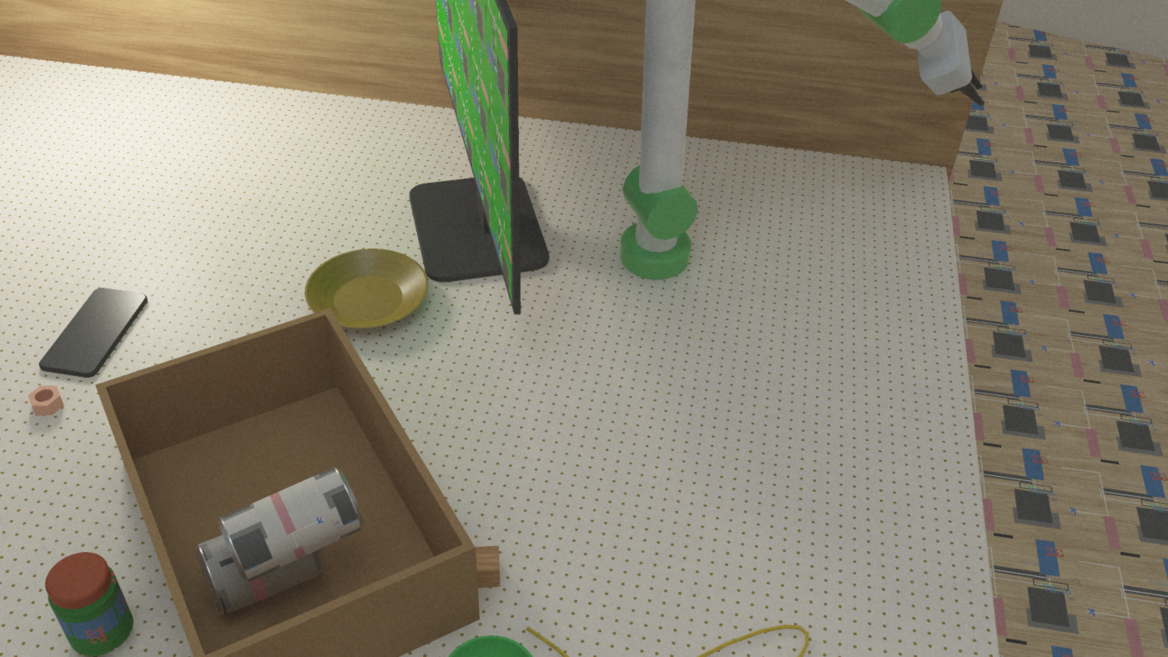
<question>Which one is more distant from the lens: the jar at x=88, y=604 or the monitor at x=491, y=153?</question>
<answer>monitor</answer>
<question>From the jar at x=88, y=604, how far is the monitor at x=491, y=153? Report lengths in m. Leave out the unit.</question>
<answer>0.64</answer>
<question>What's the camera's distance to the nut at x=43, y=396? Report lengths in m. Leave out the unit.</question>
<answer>1.34</answer>
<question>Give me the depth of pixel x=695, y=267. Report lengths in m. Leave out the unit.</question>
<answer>1.57</answer>
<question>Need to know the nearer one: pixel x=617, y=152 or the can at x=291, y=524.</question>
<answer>can at x=291, y=524</answer>
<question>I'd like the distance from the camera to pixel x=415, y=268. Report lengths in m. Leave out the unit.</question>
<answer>1.51</answer>
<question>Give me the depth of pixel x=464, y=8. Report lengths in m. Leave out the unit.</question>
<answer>1.38</answer>
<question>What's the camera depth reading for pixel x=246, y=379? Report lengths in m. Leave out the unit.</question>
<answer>1.30</answer>
